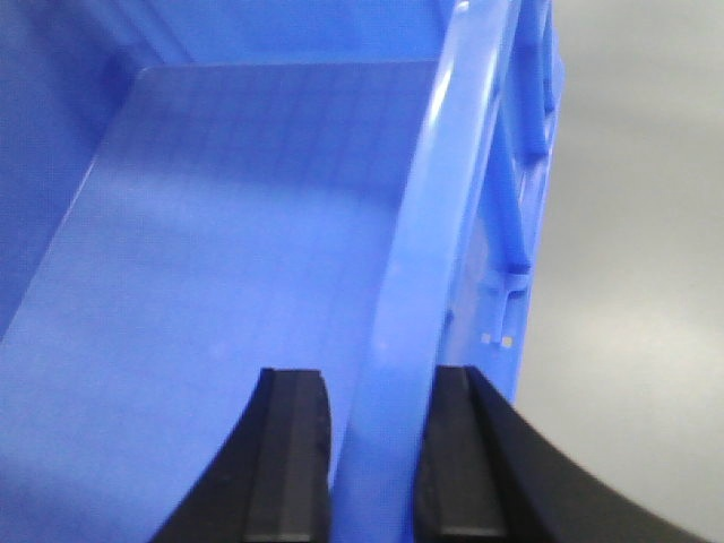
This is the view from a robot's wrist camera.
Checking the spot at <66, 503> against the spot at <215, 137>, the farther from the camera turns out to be the spot at <215, 137>.
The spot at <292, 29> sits 13.7 inches from the camera.
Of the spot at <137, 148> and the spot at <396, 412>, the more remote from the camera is the spot at <137, 148>.
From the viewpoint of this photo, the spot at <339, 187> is 12.7 inches away.
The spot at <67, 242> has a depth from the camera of 14.5 inches.
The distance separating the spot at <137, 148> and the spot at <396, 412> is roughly 13.6 inches.
